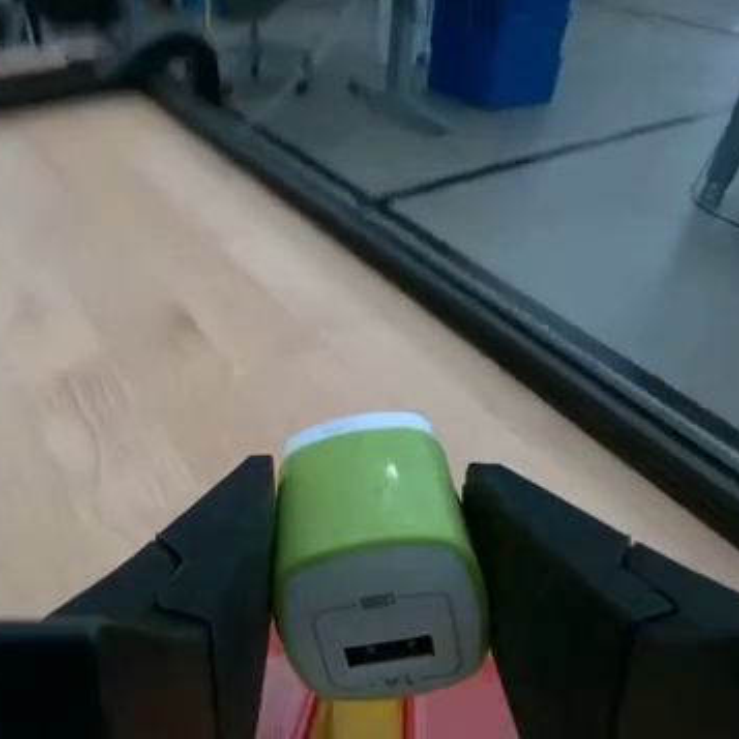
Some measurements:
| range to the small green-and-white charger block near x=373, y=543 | 83 mm |
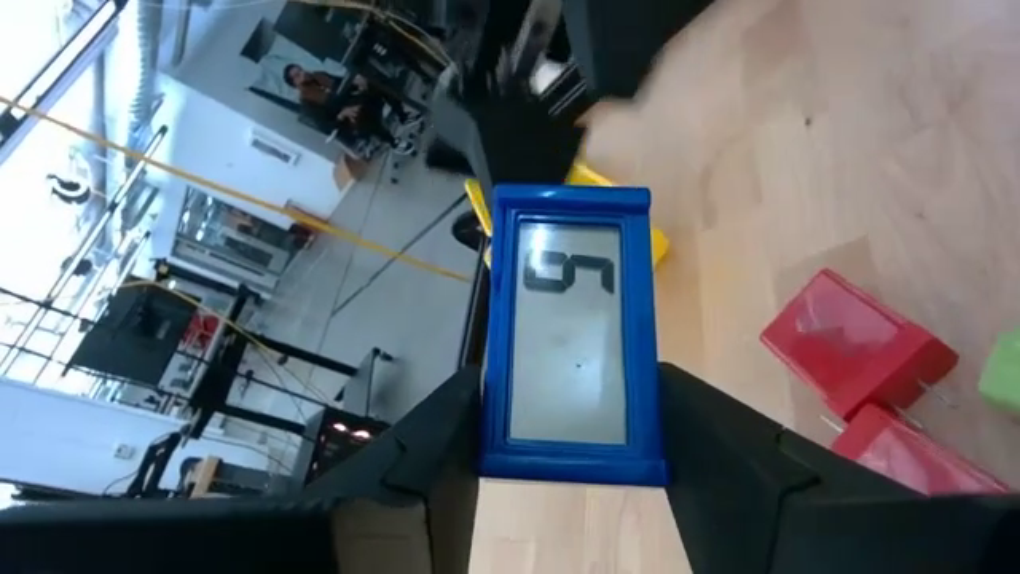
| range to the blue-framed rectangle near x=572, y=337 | 98 mm |
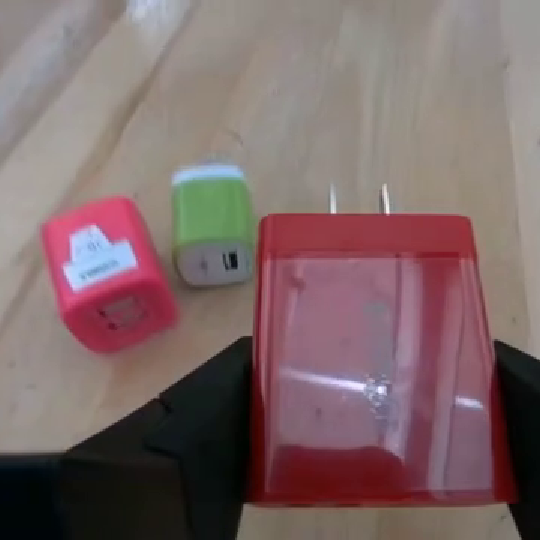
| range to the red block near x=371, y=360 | 82 mm |
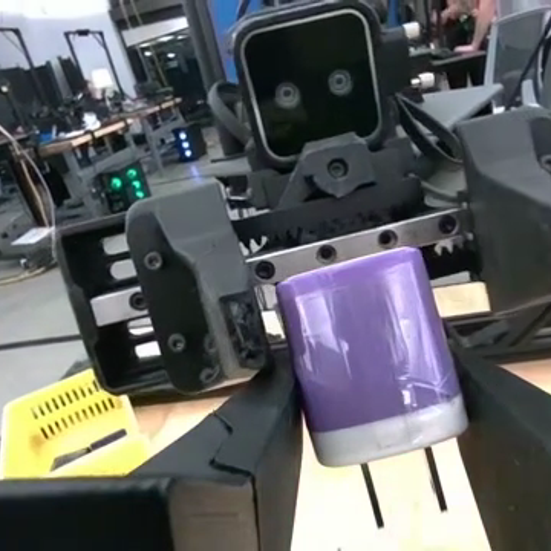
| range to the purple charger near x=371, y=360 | 88 mm |
